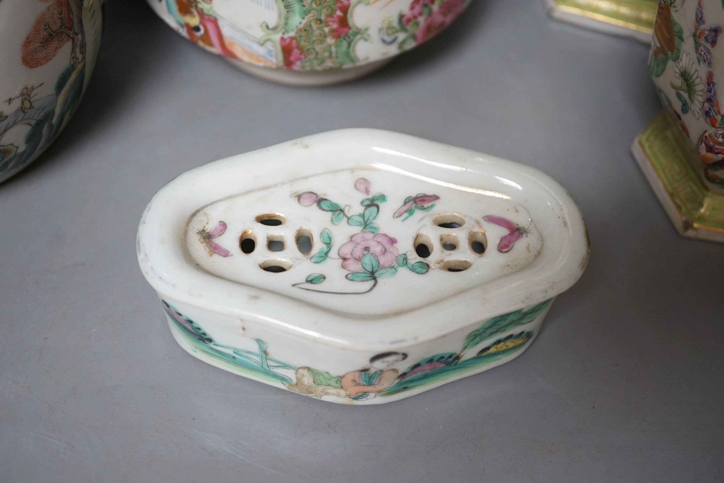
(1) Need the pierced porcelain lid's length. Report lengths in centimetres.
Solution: about 12.8 centimetres
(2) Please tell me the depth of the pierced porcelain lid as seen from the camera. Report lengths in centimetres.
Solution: about 33.8 centimetres
